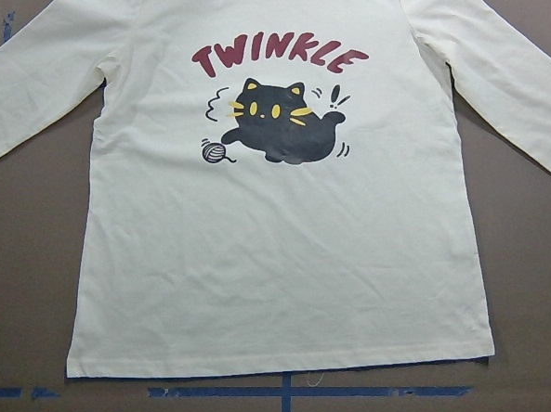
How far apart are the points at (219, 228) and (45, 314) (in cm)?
23.1
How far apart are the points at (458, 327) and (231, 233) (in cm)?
30.2
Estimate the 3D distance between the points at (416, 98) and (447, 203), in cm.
15.3
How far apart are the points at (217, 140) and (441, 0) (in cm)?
37.9
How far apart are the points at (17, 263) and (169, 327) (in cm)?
20.9
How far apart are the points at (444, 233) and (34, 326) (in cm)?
51.6
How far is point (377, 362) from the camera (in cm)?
76.8
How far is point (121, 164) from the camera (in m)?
0.856
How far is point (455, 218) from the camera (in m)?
0.830
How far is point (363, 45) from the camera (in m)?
0.919
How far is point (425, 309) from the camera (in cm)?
79.4
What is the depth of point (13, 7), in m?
0.937
